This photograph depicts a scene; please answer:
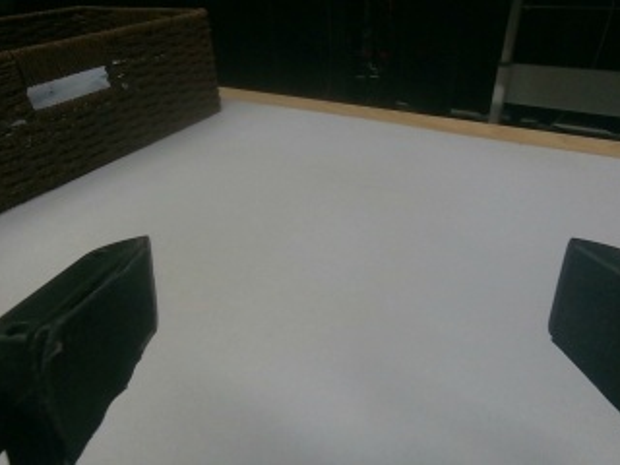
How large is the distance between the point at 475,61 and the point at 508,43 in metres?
0.140

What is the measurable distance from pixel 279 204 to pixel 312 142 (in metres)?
0.128

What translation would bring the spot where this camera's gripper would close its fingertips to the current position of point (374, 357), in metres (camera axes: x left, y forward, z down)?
(-0.025, 0.105, 0.058)

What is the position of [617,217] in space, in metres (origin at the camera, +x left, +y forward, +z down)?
(-0.223, 0.304, -0.011)

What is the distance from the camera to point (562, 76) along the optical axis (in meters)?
1.515

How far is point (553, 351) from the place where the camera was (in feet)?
0.699

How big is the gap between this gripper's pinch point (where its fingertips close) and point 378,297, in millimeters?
148

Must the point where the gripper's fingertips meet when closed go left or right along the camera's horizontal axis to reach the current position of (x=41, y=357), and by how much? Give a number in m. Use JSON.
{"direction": "left", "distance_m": 0.044}

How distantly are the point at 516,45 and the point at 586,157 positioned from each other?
1.403 m

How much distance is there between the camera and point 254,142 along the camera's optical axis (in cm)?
45.9

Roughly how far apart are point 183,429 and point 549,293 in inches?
8.39

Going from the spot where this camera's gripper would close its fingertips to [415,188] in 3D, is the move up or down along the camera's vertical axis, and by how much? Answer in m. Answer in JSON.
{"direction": "up", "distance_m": 0.043}

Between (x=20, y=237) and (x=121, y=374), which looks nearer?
(x=121, y=374)

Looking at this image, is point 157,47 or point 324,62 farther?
point 324,62

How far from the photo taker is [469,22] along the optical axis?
158.2cm

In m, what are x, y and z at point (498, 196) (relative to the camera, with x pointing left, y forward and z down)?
(-0.152, 0.339, -0.029)

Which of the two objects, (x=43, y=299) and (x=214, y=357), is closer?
(x=43, y=299)

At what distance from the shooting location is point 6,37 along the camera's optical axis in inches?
20.94

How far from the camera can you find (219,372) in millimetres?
216

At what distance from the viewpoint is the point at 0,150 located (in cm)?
34.7

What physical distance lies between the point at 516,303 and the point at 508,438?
0.086m

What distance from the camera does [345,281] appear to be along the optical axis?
266 mm

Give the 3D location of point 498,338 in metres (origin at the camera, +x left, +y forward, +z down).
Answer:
(-0.100, 0.222, 0.056)

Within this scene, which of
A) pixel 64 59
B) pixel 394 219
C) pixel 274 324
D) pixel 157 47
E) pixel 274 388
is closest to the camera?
pixel 274 388

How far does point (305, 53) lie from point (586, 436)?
5.432 ft

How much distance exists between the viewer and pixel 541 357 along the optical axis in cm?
21.1

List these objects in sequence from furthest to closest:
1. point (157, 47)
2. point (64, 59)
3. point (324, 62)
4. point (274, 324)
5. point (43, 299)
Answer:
point (324, 62)
point (157, 47)
point (64, 59)
point (274, 324)
point (43, 299)
